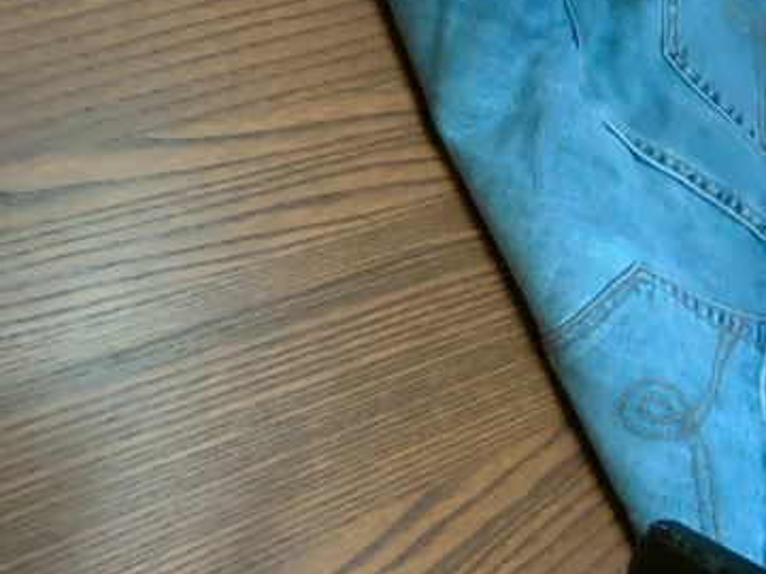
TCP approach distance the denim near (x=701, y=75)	11.2 inches
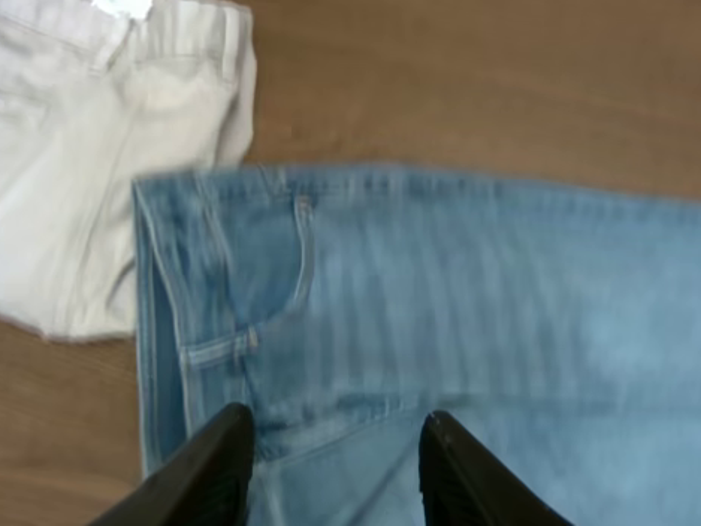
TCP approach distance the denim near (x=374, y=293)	9.4 inches
